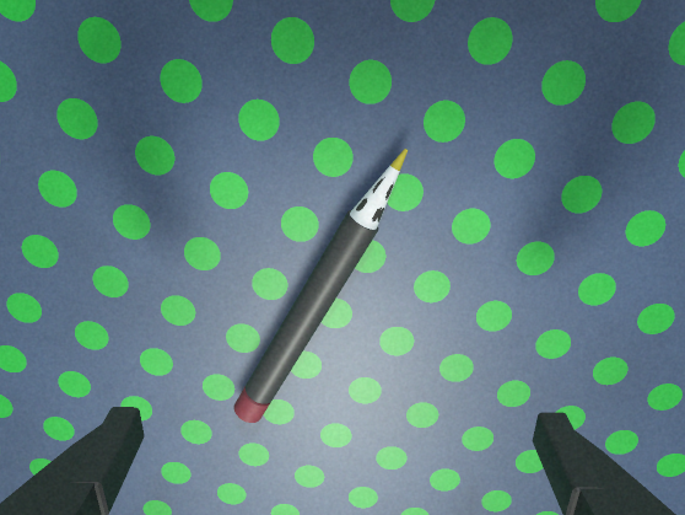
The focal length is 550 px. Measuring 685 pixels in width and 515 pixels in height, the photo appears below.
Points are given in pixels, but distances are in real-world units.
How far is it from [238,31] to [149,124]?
1.25 inches

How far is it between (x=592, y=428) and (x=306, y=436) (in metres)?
0.089

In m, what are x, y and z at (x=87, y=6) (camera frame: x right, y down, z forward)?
(-0.057, -0.056, 0.124)

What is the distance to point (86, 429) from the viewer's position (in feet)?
0.577

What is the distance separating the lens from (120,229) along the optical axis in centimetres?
14.6

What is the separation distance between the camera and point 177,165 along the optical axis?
13.8 centimetres

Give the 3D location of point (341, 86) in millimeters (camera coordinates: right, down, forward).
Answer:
(0, -40, 129)

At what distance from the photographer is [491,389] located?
16.3 centimetres

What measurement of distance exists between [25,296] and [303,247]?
82 mm

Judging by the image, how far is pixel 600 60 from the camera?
0.124 metres

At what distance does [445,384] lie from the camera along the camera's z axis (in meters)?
0.163

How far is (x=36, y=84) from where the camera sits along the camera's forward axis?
0.131m

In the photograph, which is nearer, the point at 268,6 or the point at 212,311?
the point at 268,6

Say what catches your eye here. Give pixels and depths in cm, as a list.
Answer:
- pen (317, 296): 14.2 cm

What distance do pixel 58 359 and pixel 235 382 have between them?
53 millimetres

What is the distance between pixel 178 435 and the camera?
0.176m
